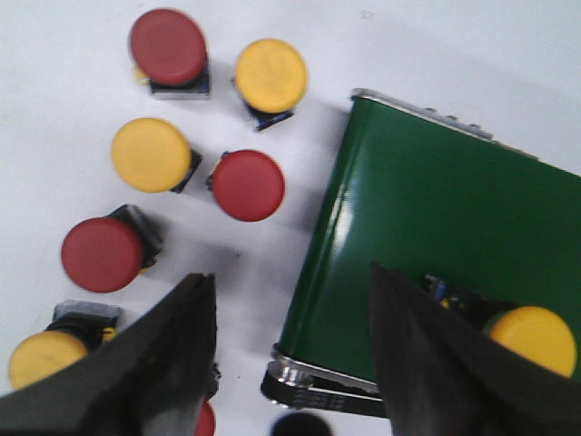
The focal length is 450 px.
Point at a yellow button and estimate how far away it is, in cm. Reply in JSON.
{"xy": [270, 77], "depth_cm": 23.2}
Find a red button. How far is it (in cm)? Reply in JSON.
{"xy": [102, 252], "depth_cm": 22.3}
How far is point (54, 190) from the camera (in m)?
0.290
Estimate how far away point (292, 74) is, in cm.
23.4
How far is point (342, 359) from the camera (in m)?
0.249
